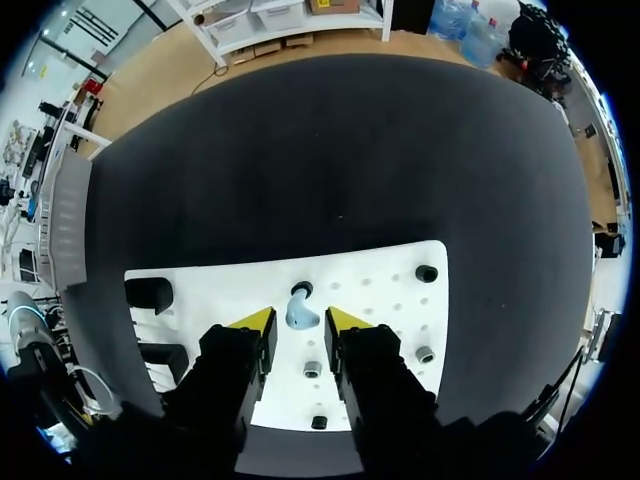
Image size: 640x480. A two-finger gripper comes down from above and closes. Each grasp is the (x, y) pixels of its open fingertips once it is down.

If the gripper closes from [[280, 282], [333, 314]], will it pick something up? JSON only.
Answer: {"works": true}

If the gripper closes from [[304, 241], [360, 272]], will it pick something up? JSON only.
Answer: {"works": false, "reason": "misses"}

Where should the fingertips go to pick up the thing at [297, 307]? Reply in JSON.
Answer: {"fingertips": [[278, 304], [337, 291]]}

